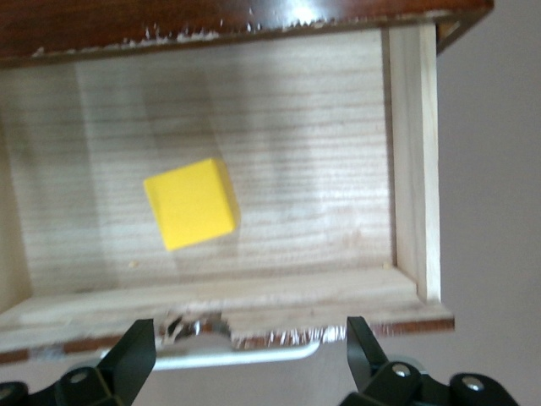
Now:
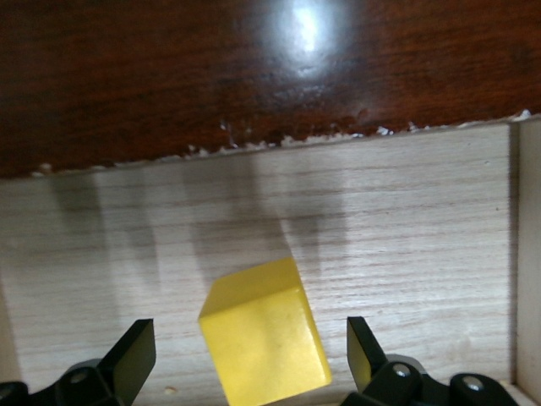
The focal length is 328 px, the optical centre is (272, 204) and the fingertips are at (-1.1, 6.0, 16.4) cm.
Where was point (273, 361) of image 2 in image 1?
[196, 211]
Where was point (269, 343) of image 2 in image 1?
[193, 196]
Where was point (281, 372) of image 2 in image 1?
[201, 219]
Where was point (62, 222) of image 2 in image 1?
[56, 132]
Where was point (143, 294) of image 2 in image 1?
[114, 188]
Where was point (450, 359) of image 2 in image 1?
[346, 246]
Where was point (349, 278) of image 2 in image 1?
[266, 179]
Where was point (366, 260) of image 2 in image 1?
[278, 165]
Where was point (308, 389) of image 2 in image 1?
[219, 233]
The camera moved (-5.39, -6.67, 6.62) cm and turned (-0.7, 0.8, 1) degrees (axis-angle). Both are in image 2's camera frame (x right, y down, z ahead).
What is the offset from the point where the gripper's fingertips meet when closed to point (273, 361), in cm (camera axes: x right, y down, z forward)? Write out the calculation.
Match in image 1: (196, 211)
Lens distortion: small
Without the rotation = (196, 211) rotated by (0.7, -0.8, -1) degrees = (191, 208)
Disparity in y = 208 − 361 = -153 px
Pixels from centre = 208 − 204 = 4 px
Depth = (focal length × move down − pixels from centre × move ahead) / disparity = (328 × (-6.67) − 4 × 6.62) / (-153) = (-2187.76 − 26.48) / (-153) = -2214.24 / (-153) = 14.5 cm
Right of the camera = (x − centre x) × depth / focal length = (273 − 272) × 14.5 / 328 = 0.0 cm
Down from the camera = (y − centre y) × depth / focal length = (361 − 204) × 14.5 / 328 = 6.9 cm
From the fingertips = (right, down, depth) − fingertips = (0.0, 6.9, 14.5) − (-1.1, 6.0, 16.4) = (1.1, 0.9, -1.9) cm
Would closing now pinch that exact spot? yes
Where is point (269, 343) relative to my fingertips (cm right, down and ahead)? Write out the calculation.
Match in image 1: (193, 196)
Lens distortion: small
Without the rotation = (193, 196) rotated by (0.7, -0.8, -1) degrees = (188, 193)
Disparity in y = 193 − 343 = -150 px
Pixels from centre = 193 − 204 = -11 px
Depth = (focal length × move down − pixels from centre × move ahead) / disparity = (328 × (-6.67) − (-11) × 6.62) / (-150) = (-2187.76 − (-72.82)) / (-150) = -2114.94 / (-150) = 14.1 cm
Right of the camera = (x − centre x) × depth / focal length = (269 − 272) × 14.1 / 328 = -0.1 cm
Down from the camera = (y − centre y) × depth / focal length = (343 − 204) × 14.1 / 328 = 6.0 cm
From the fingertips = (right, down, depth) − fingertips = (-0.1, 6.0, 14.1) − (-1.1, 6.0, 16.4) = (1.0, 0.0, -2.3) cm
Would closing now pinch that exact spot? yes
